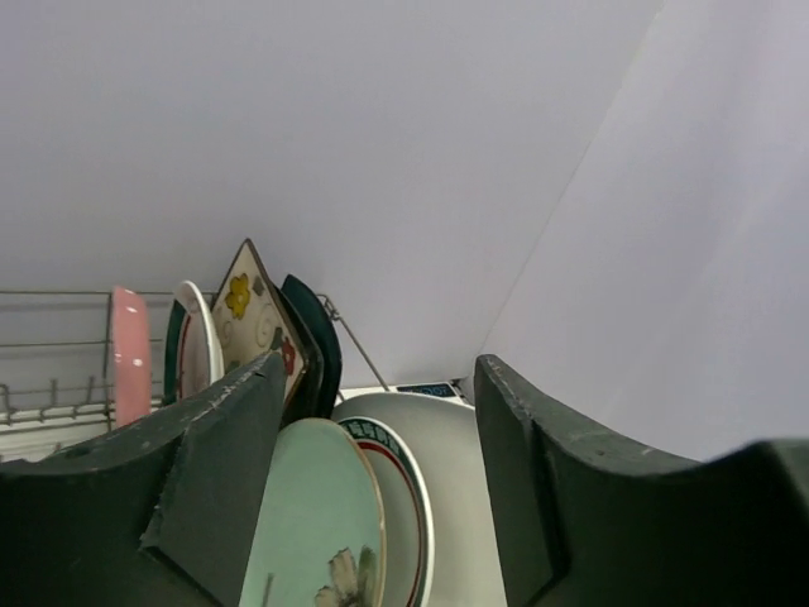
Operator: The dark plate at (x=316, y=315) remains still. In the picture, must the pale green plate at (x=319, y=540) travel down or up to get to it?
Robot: up
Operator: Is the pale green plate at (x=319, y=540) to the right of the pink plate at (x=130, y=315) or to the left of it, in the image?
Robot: right
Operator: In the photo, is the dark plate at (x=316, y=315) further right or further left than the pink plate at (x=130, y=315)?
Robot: right
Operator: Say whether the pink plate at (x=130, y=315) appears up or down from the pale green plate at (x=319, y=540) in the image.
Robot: up
